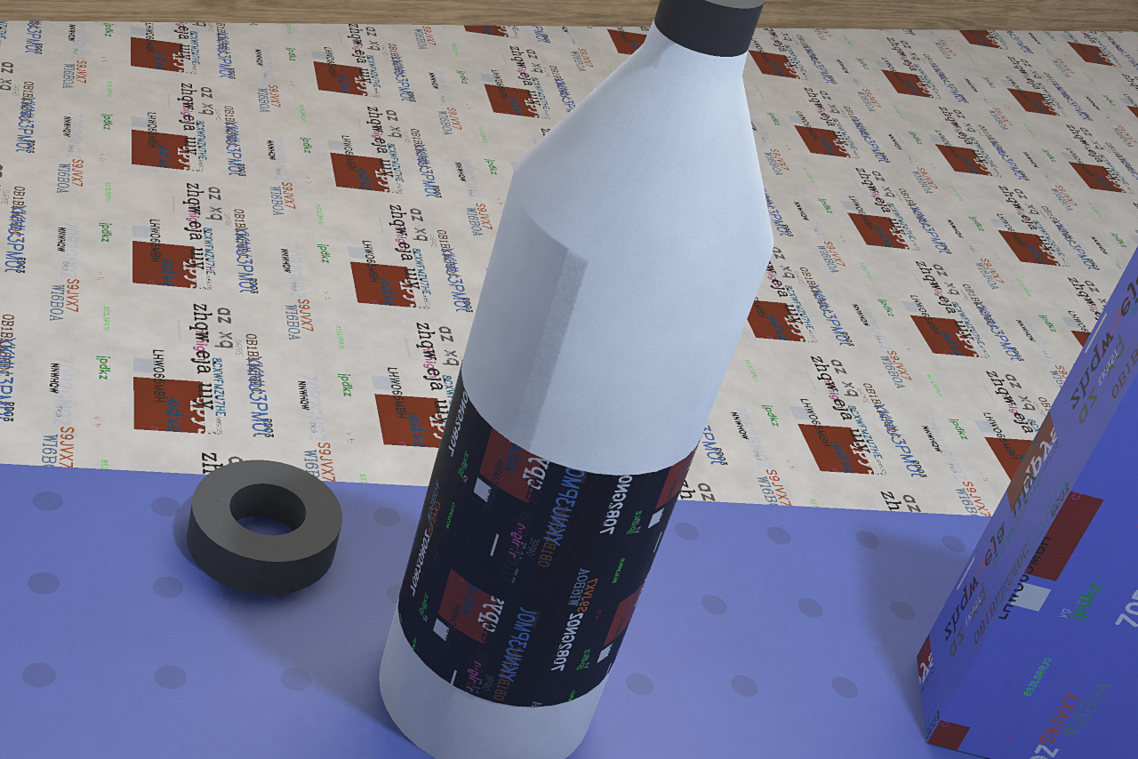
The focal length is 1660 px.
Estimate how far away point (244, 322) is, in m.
2.338
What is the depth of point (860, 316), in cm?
278.5
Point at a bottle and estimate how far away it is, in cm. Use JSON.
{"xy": [582, 395], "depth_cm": 52.9}
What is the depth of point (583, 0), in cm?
340.3
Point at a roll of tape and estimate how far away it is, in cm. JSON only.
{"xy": [258, 552], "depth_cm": 67.3}
